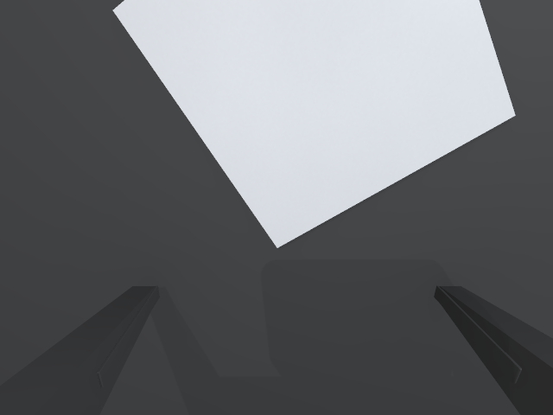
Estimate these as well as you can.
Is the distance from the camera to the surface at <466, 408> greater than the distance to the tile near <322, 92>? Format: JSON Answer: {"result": true}
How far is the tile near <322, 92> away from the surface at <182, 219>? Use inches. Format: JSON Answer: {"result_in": 2.2}
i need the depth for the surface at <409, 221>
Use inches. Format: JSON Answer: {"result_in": 3.2}
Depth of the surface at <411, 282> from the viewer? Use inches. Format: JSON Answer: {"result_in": 3.5}
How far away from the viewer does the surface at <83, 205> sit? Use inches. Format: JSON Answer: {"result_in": 3.2}
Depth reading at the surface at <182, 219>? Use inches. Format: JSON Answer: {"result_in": 3.2}
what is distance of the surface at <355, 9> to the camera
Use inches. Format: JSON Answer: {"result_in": 2.4}
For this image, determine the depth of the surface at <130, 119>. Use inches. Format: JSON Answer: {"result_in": 2.9}
